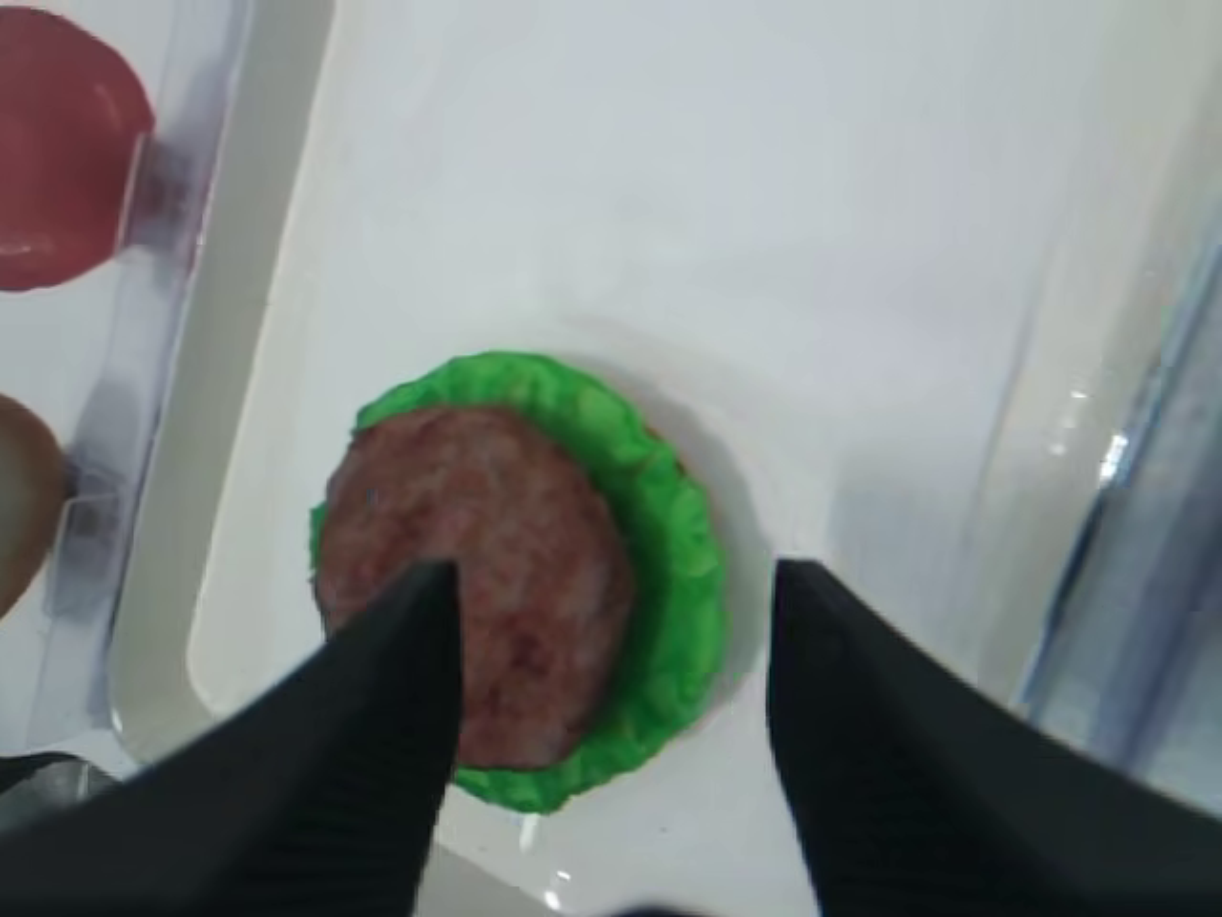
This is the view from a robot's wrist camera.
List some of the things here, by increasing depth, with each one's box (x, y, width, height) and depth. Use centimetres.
1. brown round object: [315, 407, 319, 363]; 21.1 cm
2. white plastic tray: [113, 0, 1109, 915]; 22.7 cm
3. brown round object: [0, 6, 153, 286]; 27.1 cm
4. brown round object: [0, 395, 67, 222]; 31.6 cm

